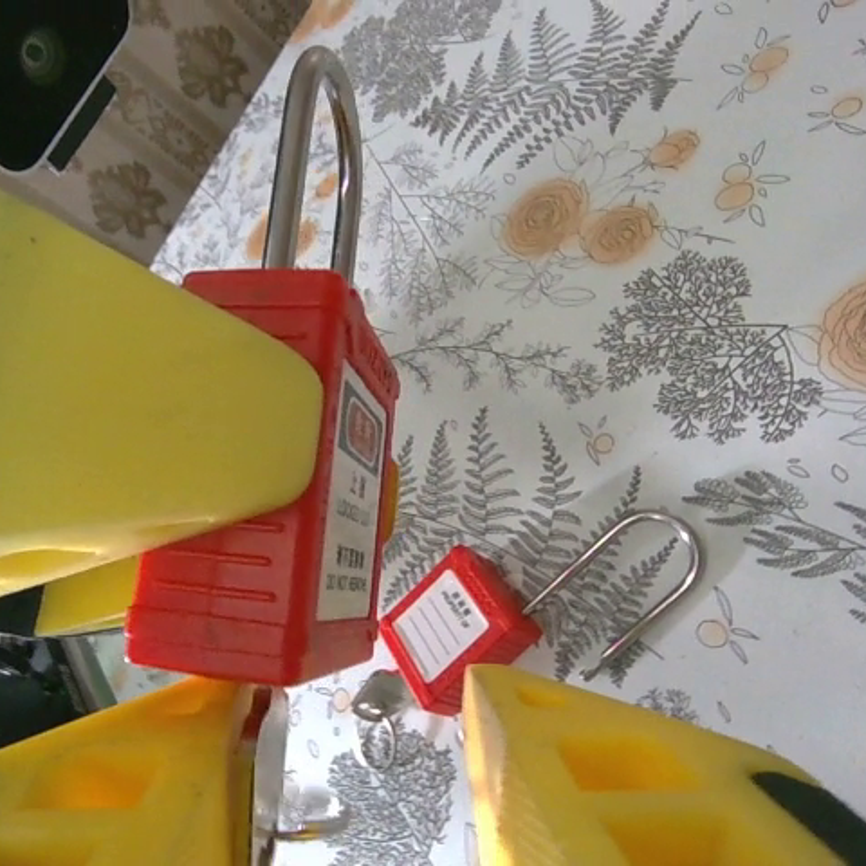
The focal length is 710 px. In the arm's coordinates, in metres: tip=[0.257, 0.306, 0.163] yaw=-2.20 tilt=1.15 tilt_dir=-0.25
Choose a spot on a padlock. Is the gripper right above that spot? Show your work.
Padlock: pixel (266, 599)
Spot straight below the gripper: (362, 700)
Offset right in the picture ≈ 0.011 m, after correcting for the viewing angle (in raw pixels, the point is left of the landing spot)
Offset up in the picture ≈ 0.003 m
Picture right, in the arm's axes = (cos(yaw), sin(yaw)) = (cos(-2.20), sin(-2.20)) = (-0.589, -0.808)
Picture up, in the arm's axes = (-sin(yaw), cos(yaw)) = (0.808, -0.589)
Move = offset right * picture right + offset up * picture up = 0.011 * (-0.589, -0.808) + 0.003 * (0.808, -0.589) = (-0.004, -0.011) m
Target = tip + move = (0.257, 0.306) + (-0.004, -0.011) = (0.253, 0.295) m
Length of the move = sqrt((-0.004)^2 + (-0.011)^2) = 0.012 m
Lined up (within 0.02 m)? 0.012 < 0.02, so yes
